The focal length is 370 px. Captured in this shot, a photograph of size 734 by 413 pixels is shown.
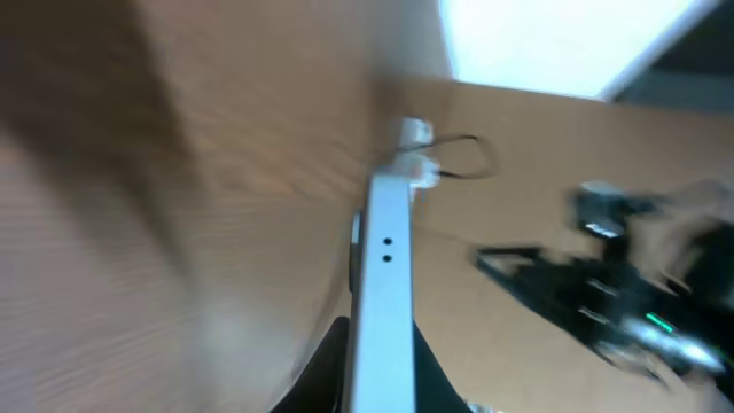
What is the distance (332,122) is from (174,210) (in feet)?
0.599

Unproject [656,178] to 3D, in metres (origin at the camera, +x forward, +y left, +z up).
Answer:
(0.855, -0.664, 0.068)

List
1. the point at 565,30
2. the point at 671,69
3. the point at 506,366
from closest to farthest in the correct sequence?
the point at 565,30 < the point at 671,69 < the point at 506,366

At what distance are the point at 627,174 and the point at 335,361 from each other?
3.345 ft

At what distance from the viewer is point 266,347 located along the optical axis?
330mm

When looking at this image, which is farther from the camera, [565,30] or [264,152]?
[565,30]

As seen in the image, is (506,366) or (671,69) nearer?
(671,69)

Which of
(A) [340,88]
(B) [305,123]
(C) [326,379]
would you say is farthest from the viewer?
(A) [340,88]

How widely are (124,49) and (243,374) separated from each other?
254 mm

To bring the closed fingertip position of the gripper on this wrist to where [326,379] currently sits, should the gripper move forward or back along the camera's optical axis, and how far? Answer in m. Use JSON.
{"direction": "back", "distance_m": 0.032}

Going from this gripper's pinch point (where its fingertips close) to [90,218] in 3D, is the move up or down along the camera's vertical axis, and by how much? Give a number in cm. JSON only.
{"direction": "up", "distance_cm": 2.9}

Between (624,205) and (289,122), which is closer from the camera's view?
(289,122)

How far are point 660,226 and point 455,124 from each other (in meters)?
0.537

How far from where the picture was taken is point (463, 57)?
0.847 m

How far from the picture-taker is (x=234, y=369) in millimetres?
287

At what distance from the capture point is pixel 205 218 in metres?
0.215

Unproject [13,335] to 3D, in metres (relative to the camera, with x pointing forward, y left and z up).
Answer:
(0.134, 0.129, -0.046)

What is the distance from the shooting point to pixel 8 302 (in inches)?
5.09

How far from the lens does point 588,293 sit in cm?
26.7

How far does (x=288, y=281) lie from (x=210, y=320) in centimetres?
10.1

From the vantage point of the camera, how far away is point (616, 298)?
25.7 cm

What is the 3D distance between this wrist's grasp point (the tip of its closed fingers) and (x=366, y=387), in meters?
0.037

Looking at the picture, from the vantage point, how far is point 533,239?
3.085ft

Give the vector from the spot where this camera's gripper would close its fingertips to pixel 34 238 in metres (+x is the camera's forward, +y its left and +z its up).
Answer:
(0.037, 0.119, 0.023)

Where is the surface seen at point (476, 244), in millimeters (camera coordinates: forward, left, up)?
(988, -282, -99)

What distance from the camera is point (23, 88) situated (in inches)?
4.65

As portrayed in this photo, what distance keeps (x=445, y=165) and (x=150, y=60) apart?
0.915m
